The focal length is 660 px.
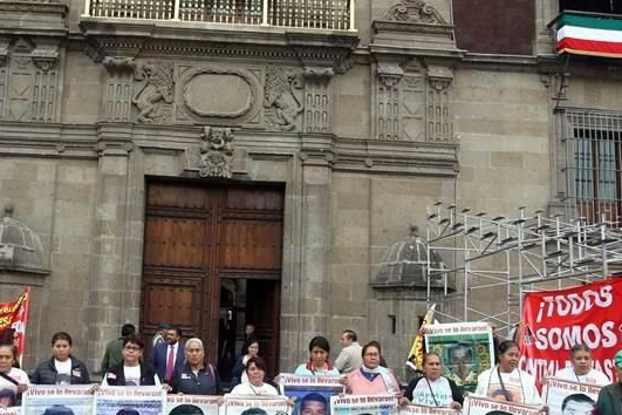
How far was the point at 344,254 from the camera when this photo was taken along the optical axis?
1570 centimetres

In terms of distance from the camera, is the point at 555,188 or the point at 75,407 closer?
the point at 75,407

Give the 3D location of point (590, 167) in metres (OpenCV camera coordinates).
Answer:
(7.04, -0.97, 17.40)

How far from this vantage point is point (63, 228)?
15.2 meters

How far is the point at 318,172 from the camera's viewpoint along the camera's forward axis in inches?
622

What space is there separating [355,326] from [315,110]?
5.23 metres

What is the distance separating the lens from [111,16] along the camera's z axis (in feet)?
51.6

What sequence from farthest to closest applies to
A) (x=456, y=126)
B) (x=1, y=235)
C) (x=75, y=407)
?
(x=456, y=126), (x=1, y=235), (x=75, y=407)

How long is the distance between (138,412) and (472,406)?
380 cm

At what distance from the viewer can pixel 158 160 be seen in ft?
51.2

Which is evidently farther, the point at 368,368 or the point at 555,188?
the point at 555,188

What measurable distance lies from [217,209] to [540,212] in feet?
25.7

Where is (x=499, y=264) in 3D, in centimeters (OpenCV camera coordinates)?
(450, 139, 1613)

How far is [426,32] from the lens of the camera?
676 inches

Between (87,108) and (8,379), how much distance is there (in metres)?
9.62

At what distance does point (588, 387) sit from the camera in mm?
7383

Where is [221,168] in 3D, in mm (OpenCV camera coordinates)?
(-2115, -906, 15607)

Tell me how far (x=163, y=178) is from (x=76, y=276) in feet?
10.0

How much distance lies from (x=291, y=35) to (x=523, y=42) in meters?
6.12

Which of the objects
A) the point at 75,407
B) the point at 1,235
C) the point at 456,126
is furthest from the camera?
the point at 456,126

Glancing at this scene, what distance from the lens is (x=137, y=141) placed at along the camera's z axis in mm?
15533

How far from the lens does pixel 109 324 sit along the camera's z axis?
1450 cm

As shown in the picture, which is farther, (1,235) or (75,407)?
(1,235)
